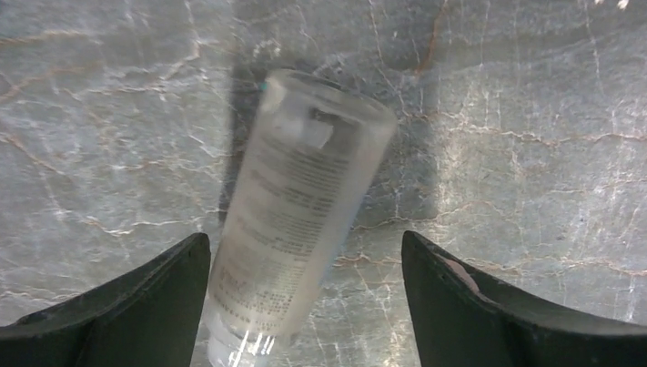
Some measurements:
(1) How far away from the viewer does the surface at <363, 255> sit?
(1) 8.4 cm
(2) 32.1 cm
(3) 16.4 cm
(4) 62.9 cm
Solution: 3
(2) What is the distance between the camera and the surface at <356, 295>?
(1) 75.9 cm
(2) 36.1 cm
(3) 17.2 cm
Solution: 3
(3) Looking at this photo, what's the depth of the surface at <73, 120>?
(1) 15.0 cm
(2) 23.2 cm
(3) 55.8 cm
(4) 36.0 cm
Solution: 1
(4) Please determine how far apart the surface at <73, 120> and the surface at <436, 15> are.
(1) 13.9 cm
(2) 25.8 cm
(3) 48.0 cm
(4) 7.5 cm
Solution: 1
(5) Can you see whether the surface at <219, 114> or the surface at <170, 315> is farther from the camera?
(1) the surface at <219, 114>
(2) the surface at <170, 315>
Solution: 1
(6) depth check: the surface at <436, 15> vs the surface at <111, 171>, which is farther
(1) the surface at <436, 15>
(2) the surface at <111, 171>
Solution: 2
